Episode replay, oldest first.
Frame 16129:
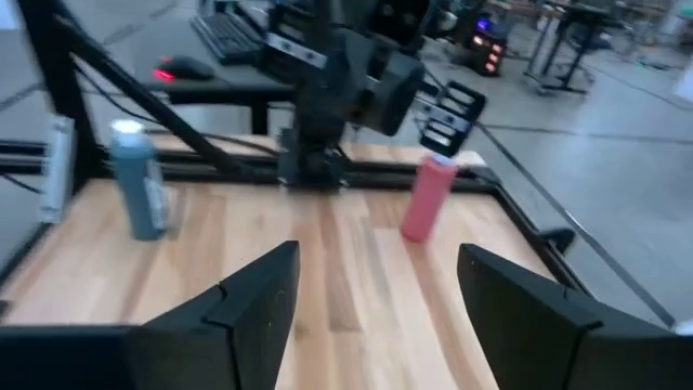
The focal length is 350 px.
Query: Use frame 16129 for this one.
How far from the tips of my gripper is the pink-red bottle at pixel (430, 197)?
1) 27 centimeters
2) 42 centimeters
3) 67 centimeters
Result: 2
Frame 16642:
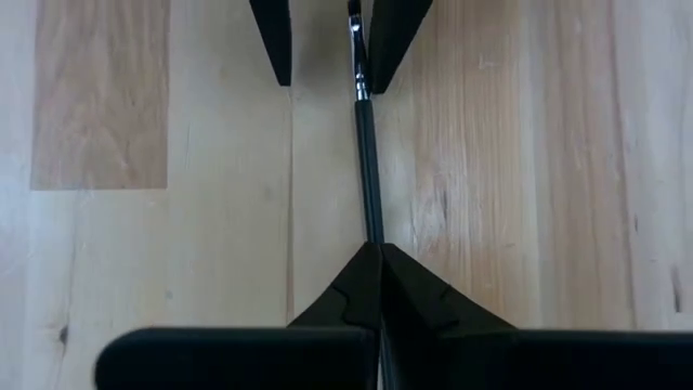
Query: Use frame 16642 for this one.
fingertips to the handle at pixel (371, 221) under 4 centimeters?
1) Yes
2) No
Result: 1
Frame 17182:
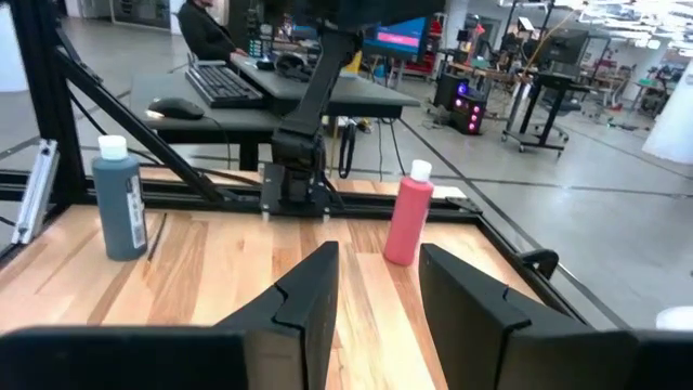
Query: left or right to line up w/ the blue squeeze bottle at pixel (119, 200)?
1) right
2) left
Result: 2
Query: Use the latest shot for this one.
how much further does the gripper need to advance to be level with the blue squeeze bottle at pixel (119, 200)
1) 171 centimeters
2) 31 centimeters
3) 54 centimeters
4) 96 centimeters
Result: 2
